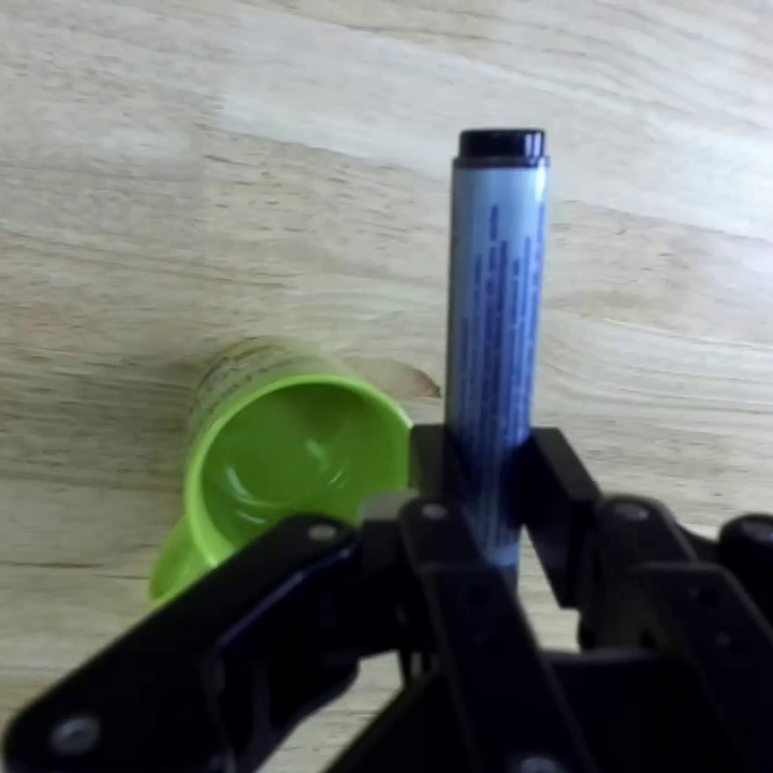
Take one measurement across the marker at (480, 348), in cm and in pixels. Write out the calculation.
Real span ≈ 1.8 cm
Endpoints: (447, 347), (535, 352)
Span in the image = √((535 − 447)² + (352 − 347)²) = 88 px
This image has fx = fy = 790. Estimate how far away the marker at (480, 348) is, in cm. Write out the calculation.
Distance = focal length × real span / span in the image = 790 × 1.8 / 88 = 16.2 cm
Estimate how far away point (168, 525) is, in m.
0.363
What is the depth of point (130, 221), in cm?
33.1
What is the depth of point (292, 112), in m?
0.337
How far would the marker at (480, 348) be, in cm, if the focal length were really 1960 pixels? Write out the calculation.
Distance = focal length × real span / span in the image = 1960 × 1.8 / 88 = 40.1 cm
